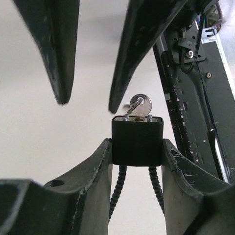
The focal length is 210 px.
The black padlock located at (136,139) is how far from the camera? Answer in a sentence.
Relative to the camera, the black padlock located at (136,139) sits at a depth of 0.133m.

Find the true width of the silver key located at (141,104). Answer in a sentence.
The physical width of the silver key located at (141,104) comes out to 0.014m.

the black padlock located at (136,139), width
Answer in a sentence.
The true width of the black padlock located at (136,139) is 0.032m.

Distance of the silver key located at (141,104) from the lens? Answer in a sentence.
The camera sees the silver key located at (141,104) at a depth of 0.133m.

